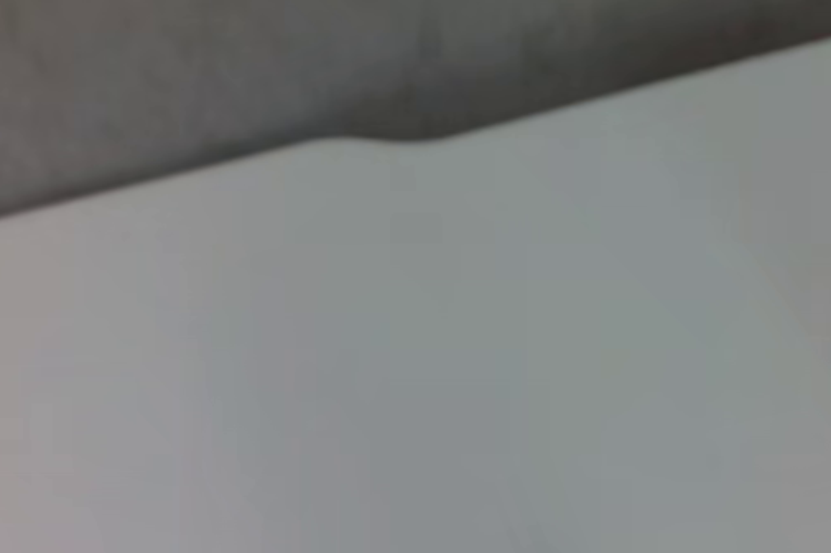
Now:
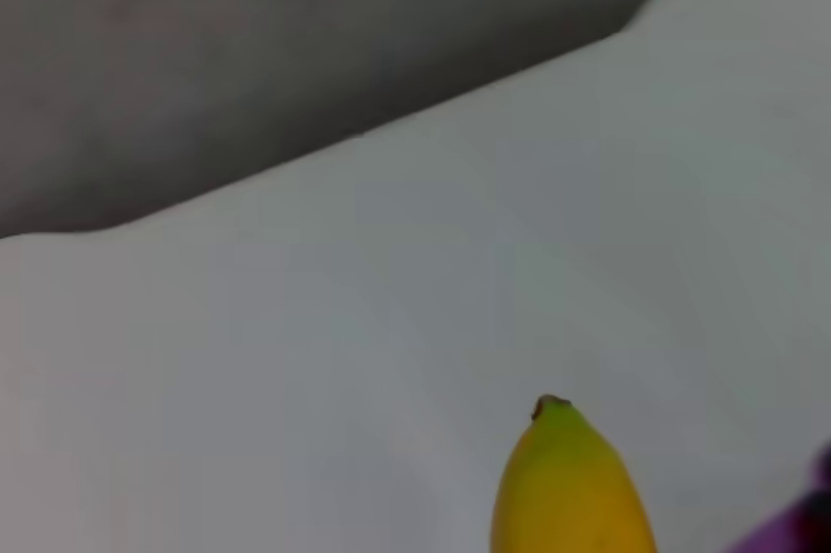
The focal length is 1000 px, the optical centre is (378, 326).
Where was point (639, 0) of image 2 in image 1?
out of view
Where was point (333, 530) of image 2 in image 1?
[642, 525]
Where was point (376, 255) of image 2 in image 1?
[710, 215]
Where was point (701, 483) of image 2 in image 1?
out of view
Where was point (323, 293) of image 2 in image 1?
[643, 250]
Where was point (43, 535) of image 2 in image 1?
[305, 471]
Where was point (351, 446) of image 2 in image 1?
[669, 430]
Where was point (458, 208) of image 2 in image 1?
[818, 171]
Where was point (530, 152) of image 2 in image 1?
out of view
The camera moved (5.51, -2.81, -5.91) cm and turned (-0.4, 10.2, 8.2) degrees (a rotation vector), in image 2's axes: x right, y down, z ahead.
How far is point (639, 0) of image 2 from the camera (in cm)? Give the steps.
Same point in image 1: out of view, so can't triangulate
Estimated depth ≈ 59.1 cm
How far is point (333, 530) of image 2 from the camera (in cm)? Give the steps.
Same point in image 1: (642, 525)
Lens distortion: small
With the camera's turn undone = (642, 525) rotated by (0.4, -10.2, -8.2) degrees = (483, 486)
Shift in x = 483 - 333 = 150 px
Pixels from centre = 483 - 378 = 105 px
Depth = (focal length * move right - pixels from centre * move ahead) / shift = (1000 * 5.51 - 105 * (-5.91)) / 150 = (5510 - (-620.55)) / 150 = 6130.55 / 150 = 40.9 cm
